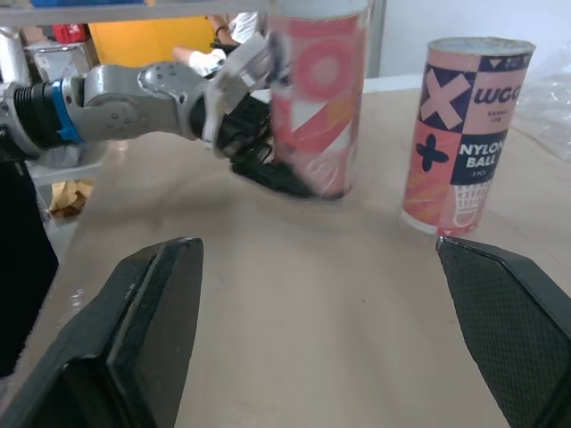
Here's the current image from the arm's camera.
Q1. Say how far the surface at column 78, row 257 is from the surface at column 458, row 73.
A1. 32.3 cm.

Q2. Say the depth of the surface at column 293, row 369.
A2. 20.0 cm.

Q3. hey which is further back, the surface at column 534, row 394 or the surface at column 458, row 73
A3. The surface at column 458, row 73.

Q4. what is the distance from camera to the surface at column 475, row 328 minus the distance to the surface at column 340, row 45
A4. -16.2 cm.

